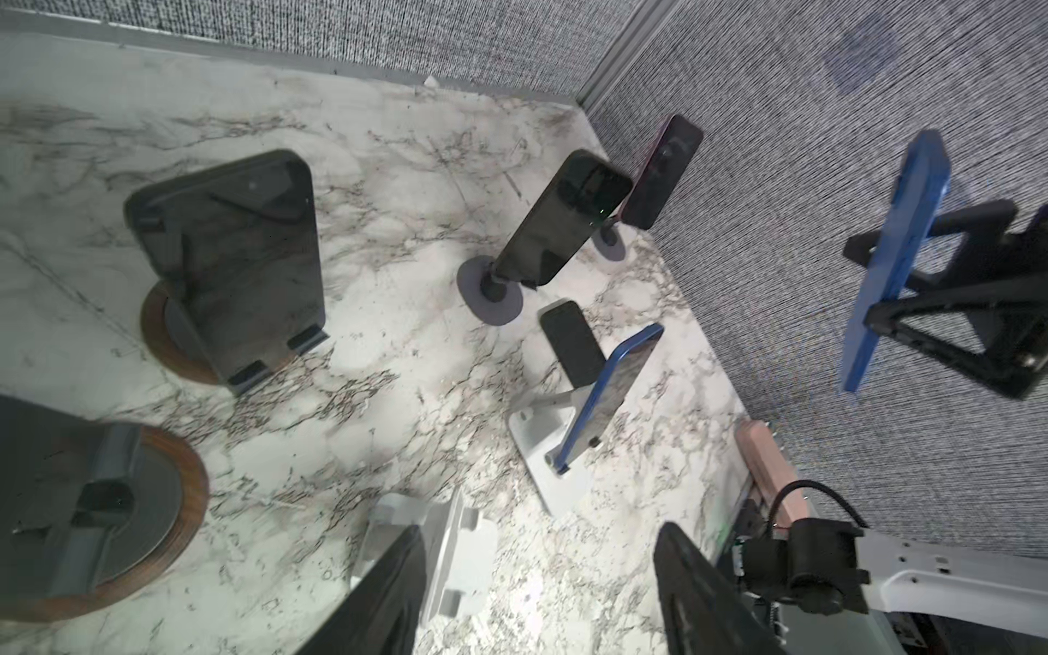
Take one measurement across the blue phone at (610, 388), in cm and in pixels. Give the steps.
Actual size ≈ 15.2 cm
Edges: (558, 472), (651, 324)
Apparent size = √((651 - 558)² + (472 - 324)²) = 175 px
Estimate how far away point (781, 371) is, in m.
0.699
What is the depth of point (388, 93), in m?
0.444
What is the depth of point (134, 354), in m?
0.238
